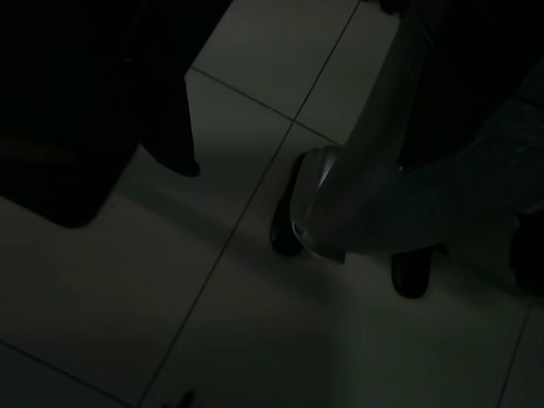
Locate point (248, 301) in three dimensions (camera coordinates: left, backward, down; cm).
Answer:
(4.0, -57.9, 17.0)

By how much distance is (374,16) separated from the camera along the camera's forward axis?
641 mm

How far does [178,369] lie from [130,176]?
0.33 metres

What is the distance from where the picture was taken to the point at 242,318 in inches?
22.71

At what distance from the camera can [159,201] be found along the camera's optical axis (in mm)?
580

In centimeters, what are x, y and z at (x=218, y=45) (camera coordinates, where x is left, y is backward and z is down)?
(10.0, -64.1, -28.8)

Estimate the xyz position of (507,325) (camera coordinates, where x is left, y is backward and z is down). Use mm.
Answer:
(-406, -591, 215)

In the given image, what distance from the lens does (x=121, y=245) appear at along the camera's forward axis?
0.58 metres

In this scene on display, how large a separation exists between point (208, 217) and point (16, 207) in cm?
33.2

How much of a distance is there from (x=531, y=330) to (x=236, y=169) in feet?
1.89

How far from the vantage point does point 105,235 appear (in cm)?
57.8

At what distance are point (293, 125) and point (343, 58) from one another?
0.17 metres

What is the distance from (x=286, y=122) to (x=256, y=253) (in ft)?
0.76

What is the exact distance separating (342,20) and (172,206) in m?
0.47

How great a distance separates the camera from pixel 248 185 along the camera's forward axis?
589mm

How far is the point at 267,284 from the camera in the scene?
0.58 metres

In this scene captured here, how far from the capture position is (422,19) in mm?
112

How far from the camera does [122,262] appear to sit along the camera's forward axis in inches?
22.71
